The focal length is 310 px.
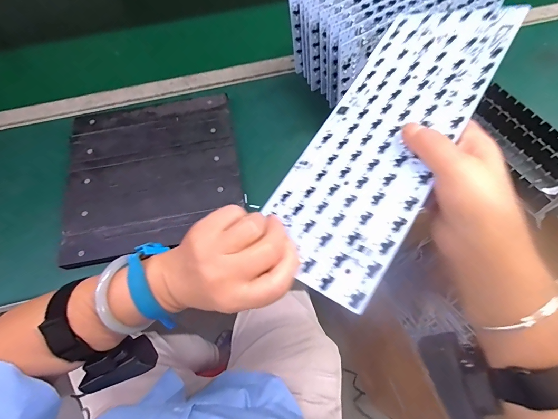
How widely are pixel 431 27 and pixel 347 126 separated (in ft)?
0.466

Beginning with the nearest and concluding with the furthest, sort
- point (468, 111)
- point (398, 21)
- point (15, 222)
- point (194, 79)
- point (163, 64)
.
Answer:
point (468, 111)
point (398, 21)
point (15, 222)
point (194, 79)
point (163, 64)

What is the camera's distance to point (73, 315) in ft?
0.891

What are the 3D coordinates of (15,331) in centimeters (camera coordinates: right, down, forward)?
(-23.6, 10.9, 28.1)

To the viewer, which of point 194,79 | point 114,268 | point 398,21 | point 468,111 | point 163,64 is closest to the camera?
point 468,111

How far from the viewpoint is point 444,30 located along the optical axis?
1.019 feet

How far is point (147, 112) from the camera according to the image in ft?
1.666

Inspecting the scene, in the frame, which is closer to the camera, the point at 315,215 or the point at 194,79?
the point at 315,215

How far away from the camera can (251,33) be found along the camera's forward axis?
2.325ft

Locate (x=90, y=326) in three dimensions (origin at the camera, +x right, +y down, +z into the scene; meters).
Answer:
(-0.166, 0.104, 0.277)

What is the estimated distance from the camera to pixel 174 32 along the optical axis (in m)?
0.641

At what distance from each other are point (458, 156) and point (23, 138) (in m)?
0.630

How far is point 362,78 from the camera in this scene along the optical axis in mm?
324

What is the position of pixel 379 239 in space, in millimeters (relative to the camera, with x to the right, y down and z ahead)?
(72, 21, 224)

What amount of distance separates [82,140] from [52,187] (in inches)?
3.27

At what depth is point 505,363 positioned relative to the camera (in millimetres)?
218

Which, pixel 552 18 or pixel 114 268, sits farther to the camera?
pixel 552 18

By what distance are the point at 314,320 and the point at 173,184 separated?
363 mm

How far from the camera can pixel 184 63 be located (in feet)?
2.333

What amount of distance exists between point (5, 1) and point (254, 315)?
97.5cm

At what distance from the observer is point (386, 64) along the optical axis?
12.56 inches

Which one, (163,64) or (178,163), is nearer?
(178,163)

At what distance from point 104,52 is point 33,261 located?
0.412 metres
